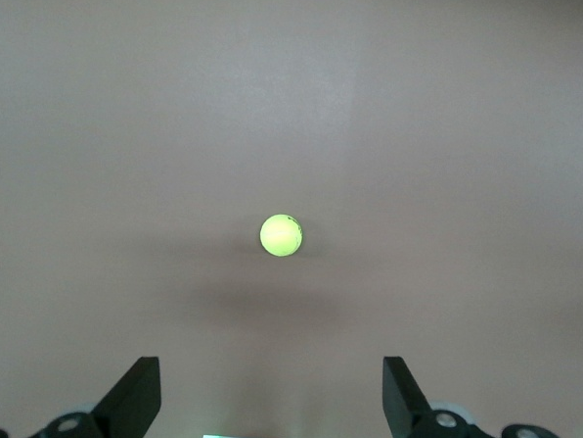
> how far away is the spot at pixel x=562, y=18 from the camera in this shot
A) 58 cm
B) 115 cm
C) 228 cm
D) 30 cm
A)
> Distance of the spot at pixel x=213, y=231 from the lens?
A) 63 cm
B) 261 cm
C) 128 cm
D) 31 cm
A)
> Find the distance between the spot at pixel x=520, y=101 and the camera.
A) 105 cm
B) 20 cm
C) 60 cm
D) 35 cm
C)
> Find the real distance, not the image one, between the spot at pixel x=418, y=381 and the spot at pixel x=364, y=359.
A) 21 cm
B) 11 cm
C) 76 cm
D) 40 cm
B)
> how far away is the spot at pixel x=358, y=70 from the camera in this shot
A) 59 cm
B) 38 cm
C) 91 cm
A)
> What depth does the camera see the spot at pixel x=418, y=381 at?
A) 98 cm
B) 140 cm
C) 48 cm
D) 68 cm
D)
